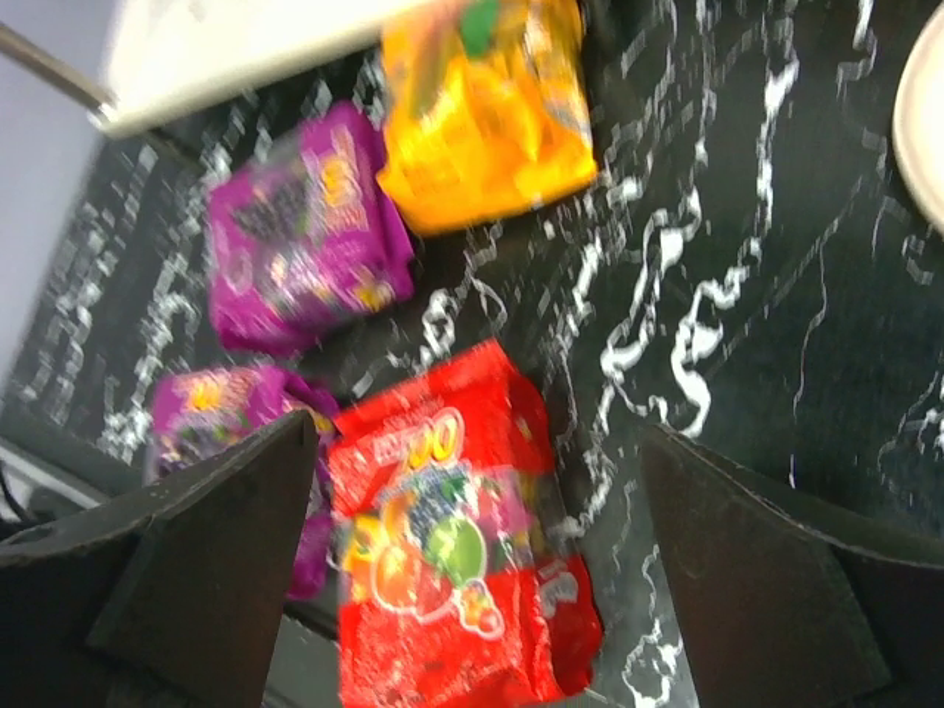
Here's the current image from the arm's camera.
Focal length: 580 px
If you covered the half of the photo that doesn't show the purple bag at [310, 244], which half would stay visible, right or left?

left

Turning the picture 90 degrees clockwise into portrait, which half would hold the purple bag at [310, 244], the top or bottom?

top

